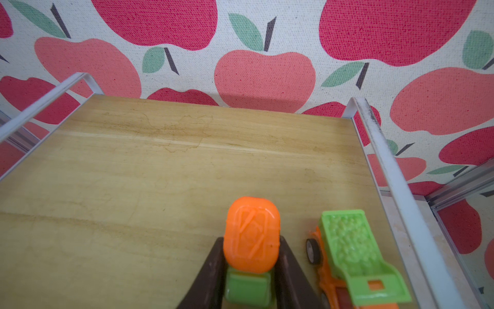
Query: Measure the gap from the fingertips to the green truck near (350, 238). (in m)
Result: 0.05
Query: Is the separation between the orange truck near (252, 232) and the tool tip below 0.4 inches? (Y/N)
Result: N.
